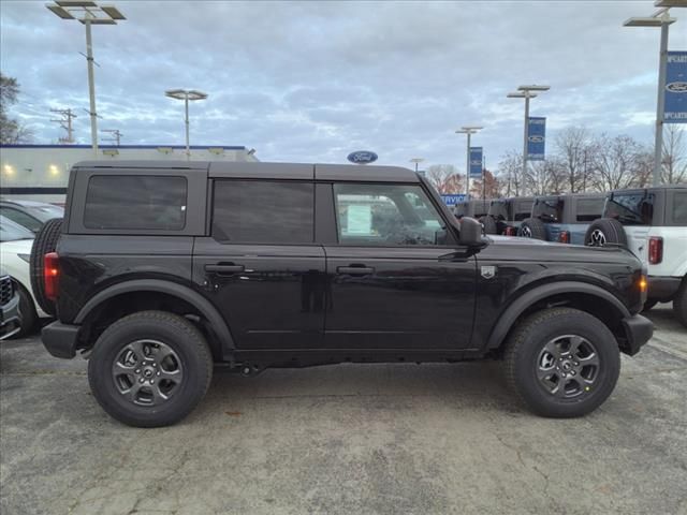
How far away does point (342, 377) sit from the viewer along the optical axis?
458cm

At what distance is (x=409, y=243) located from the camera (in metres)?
3.63

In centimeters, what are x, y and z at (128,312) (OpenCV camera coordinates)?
(-164, 42, 373)

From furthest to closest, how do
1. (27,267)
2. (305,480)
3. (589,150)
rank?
(589,150), (27,267), (305,480)

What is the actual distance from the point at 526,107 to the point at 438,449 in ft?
66.7

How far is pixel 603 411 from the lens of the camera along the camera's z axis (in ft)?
12.5

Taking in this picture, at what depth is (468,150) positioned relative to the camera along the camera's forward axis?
2753cm

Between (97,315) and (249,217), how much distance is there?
130cm

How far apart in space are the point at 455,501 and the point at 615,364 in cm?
177

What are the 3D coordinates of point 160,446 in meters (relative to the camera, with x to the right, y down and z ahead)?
(-1.23, 1.27, 3.27)

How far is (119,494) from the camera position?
2754 mm

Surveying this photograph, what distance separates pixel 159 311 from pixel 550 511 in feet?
9.23

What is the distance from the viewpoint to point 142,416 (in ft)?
11.4

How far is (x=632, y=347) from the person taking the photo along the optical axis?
12.3 ft

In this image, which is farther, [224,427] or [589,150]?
[589,150]

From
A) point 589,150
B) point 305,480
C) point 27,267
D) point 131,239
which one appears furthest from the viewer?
point 589,150

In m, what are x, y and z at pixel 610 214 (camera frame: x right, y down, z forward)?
(4.01, -0.65, 7.34)

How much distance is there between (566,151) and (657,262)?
28692 mm

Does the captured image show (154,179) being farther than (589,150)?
No

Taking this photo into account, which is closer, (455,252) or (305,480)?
(305,480)

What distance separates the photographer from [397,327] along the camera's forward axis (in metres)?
3.56

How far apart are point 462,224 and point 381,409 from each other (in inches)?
61.8

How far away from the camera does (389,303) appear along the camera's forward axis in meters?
3.53
